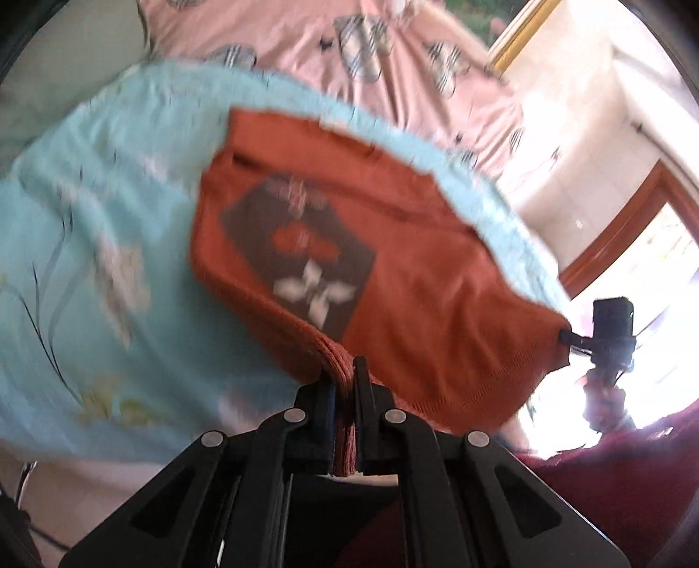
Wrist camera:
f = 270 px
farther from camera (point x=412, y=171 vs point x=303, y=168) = point x=412, y=171
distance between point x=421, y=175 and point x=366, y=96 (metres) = 0.316
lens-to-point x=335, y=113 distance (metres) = 0.568
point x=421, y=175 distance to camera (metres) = 0.565
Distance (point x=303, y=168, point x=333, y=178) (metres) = 0.047
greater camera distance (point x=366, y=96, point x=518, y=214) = point x=518, y=214
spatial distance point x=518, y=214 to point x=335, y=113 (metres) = 1.669
